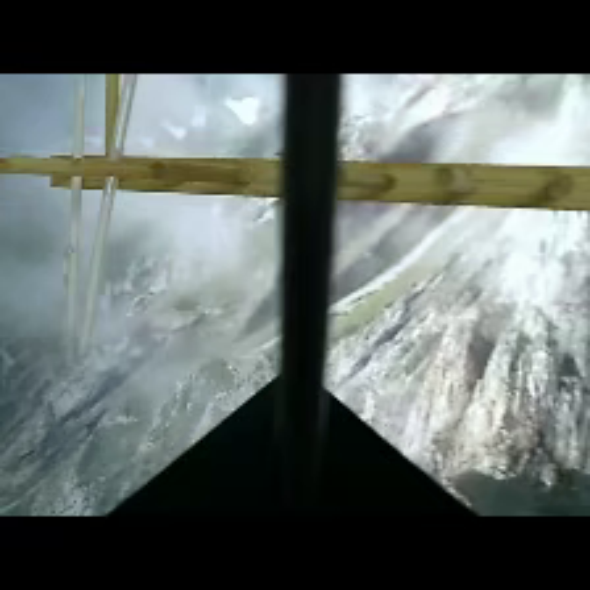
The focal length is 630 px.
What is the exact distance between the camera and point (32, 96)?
40.1cm

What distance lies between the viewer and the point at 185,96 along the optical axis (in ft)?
1.18

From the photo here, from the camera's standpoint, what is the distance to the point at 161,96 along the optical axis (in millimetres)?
367

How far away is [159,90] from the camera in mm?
367

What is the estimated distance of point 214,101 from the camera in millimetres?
353
